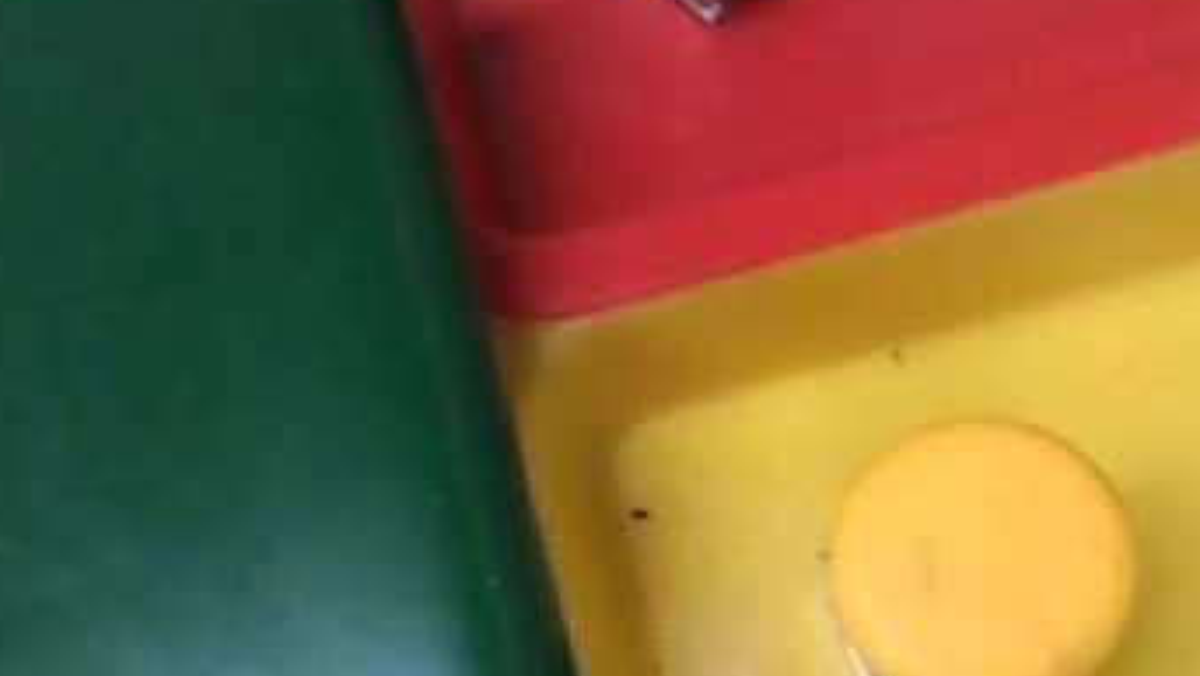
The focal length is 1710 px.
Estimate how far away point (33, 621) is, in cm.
22.6
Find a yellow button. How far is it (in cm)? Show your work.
Location: (984, 555)
Endpoints: (877, 463), (1088, 674)
Size in pixels = √((1088 - 877)² + (674 - 463)²) = 298 px
Physical size ≈ 3.7 cm
Depth = focal length · physical size / size in pixels = 1710 · 3.7 / 298 = 21.2 cm
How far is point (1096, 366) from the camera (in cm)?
28.8
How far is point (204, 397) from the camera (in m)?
0.230
